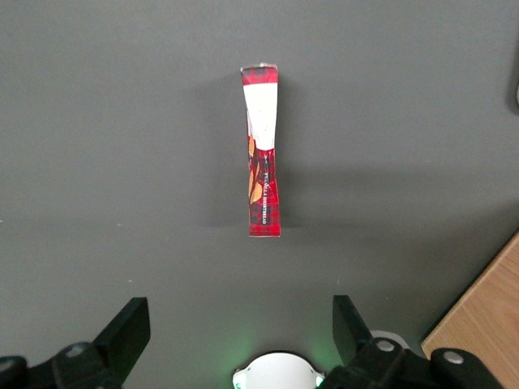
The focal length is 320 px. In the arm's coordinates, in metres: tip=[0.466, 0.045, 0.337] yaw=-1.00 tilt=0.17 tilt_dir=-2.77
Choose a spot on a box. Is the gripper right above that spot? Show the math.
Box: pixel (263, 154)
Spot straight below the gripper: (257, 178)
Error right in the picture ≈ 0.007 m
Error up in the picture ≈ 0.030 m
Picture right, in the arm's axes = (cos(yaw), sin(yaw)) = (cos(-1.00), sin(-1.00)) = (0.540, -0.841)
Picture up, in the arm's axes = (-sin(yaw), cos(yaw)) = (0.841, 0.540)
Move = error right × picture right + error up × picture up = 0.007 × (0.540, -0.841) + 0.030 × (0.841, 0.540) = (0.029, 0.010) m
Goal = tip + move = (0.466, 0.045) + (0.029, 0.010) = (0.495, 0.055) m
Length of the move = √(0.029² + 0.010²) = 0.031 m
Lined up (within 0.02 m)? 0.031 ≥ 0.02, so no
